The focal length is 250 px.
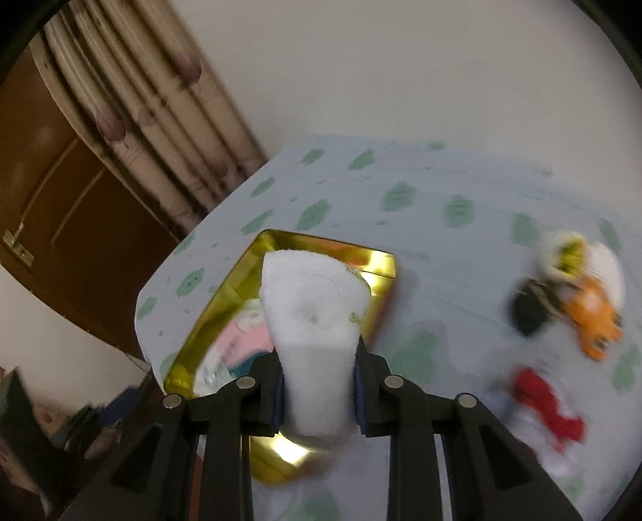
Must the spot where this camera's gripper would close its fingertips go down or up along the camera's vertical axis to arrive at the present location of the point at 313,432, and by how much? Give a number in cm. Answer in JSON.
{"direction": "down", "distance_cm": 3.0}

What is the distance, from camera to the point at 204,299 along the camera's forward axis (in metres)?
0.346

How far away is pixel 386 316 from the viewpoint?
24.6 cm

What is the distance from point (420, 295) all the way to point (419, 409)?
0.641ft

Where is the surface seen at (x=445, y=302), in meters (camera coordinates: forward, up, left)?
(0.231, -0.032, -0.130)

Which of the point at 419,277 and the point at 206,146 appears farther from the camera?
the point at 206,146

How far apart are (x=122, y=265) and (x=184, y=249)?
0.359 metres

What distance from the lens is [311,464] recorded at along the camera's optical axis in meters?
0.179

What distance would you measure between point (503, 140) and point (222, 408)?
1.640 feet

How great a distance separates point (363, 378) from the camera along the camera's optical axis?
9.0cm

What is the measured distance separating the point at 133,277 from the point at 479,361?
2.832 feet

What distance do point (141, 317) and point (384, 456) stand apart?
1.490ft

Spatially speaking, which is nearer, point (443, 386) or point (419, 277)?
point (443, 386)

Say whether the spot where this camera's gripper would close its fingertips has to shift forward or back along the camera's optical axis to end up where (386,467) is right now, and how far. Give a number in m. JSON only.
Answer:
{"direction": "forward", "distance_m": 0.032}

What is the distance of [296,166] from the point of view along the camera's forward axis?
19.39 inches

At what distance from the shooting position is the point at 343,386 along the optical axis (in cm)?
9.5

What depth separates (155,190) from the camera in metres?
0.613

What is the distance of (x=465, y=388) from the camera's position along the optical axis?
18.2 cm

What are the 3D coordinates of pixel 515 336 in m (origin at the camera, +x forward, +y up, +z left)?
(0.187, -0.066, -0.198)

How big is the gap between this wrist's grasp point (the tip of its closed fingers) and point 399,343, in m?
0.126

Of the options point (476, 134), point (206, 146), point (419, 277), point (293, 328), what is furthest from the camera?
point (206, 146)

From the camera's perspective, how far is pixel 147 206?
2.017 ft

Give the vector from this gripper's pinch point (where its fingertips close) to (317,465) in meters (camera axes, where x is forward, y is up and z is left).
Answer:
(0.049, -0.142, 0.003)

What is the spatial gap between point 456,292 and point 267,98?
0.661 m

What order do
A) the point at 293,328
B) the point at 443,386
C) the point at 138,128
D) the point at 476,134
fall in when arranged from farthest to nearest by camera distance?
1. the point at 138,128
2. the point at 476,134
3. the point at 443,386
4. the point at 293,328

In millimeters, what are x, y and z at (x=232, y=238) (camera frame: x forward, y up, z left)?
(410, 57, 151)

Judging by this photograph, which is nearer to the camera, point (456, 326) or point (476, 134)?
point (456, 326)
